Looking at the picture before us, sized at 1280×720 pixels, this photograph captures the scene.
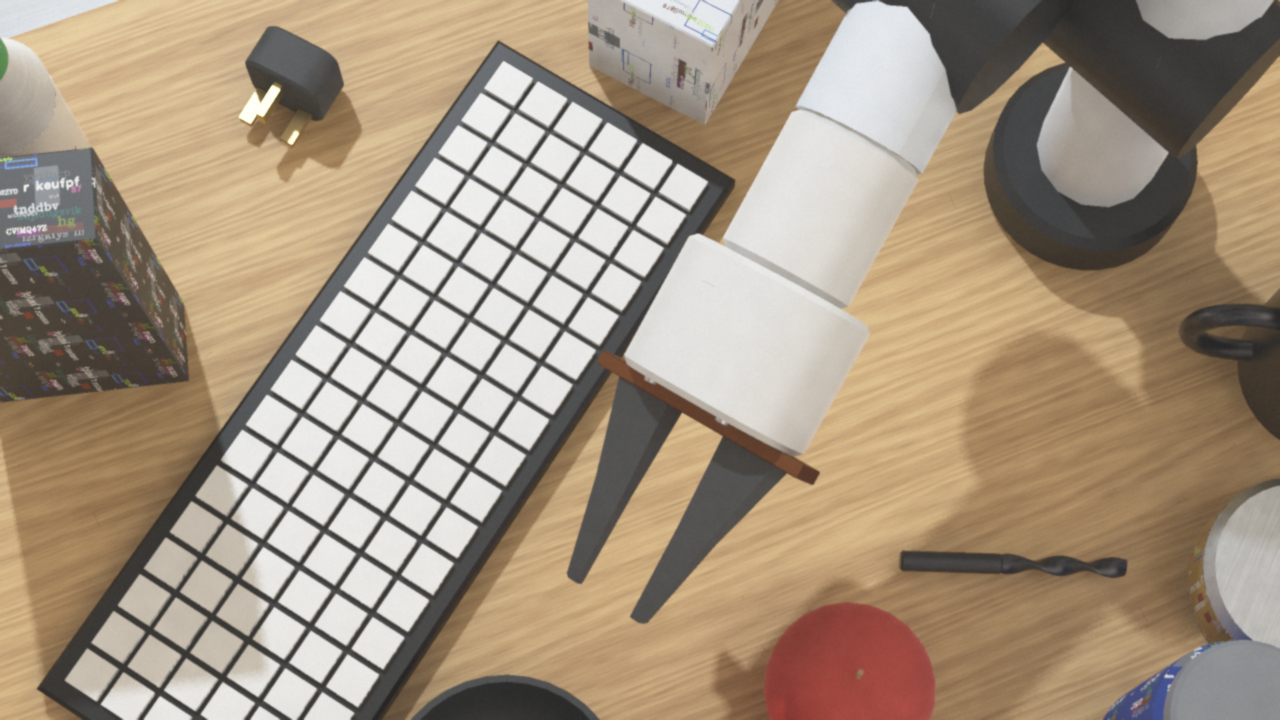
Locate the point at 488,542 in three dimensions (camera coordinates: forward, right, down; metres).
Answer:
(0.958, -0.066, 0.079)

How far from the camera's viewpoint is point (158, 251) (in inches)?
39.75

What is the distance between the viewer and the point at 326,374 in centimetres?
97.9

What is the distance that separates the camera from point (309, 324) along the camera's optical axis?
0.986 metres

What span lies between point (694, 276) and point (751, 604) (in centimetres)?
20.1

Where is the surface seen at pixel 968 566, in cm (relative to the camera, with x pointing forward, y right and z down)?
(96.4, 14.3, 9.0)

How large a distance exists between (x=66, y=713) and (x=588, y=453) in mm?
252

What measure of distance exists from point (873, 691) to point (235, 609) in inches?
10.80

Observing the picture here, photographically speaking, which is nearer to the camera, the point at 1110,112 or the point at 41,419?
the point at 1110,112

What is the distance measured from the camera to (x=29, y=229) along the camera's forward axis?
2.671ft

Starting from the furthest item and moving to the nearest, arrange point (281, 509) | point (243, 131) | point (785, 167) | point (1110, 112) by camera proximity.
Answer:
point (243, 131)
point (281, 509)
point (1110, 112)
point (785, 167)

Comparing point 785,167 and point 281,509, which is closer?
point 785,167

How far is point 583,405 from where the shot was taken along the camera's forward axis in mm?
978

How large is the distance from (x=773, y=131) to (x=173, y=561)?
336 millimetres

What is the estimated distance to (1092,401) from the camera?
99.5 centimetres

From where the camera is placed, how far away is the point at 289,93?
39.68 inches

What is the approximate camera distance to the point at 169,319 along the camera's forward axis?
95.6 cm
